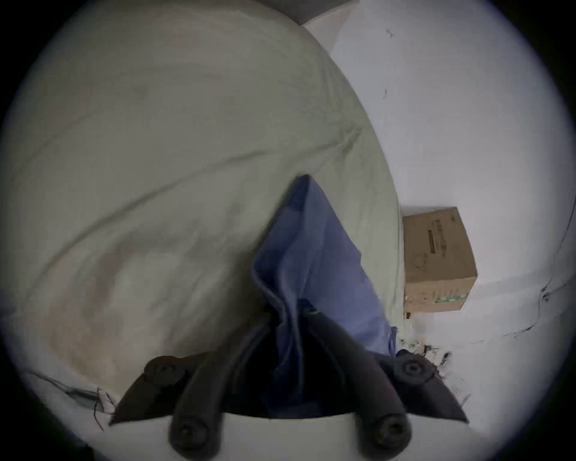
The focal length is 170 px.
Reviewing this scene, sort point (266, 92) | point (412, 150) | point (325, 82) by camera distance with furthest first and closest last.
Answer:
point (412, 150) → point (325, 82) → point (266, 92)

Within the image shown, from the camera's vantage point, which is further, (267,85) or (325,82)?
(325,82)

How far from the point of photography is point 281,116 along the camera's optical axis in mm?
159

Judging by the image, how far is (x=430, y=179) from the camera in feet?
2.896

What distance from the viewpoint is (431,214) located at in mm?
1035

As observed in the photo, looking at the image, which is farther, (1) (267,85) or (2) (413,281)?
(2) (413,281)

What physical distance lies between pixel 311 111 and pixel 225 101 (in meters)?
0.161

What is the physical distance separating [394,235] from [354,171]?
440mm

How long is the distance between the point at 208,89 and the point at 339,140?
0.809 feet

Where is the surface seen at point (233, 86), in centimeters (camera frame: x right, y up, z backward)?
(-5.0, 13.2, -11.4)

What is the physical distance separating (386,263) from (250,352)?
466 mm

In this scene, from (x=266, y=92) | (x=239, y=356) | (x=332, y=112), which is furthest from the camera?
(x=332, y=112)

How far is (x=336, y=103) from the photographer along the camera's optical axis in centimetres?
34.4

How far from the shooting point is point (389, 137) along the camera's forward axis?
0.840m

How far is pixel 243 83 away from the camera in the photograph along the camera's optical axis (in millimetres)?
123

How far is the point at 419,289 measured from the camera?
82.6 centimetres

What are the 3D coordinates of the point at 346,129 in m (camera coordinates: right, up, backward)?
(0.134, 0.238, -0.338)

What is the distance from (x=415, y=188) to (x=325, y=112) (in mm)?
1124

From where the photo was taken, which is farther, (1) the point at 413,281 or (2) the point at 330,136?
(1) the point at 413,281

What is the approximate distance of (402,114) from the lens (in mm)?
695

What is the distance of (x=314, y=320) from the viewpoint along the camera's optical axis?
0.258 ft

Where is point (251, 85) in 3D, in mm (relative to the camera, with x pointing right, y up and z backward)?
(-38, 151, -131)

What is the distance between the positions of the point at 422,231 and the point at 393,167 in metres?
0.514
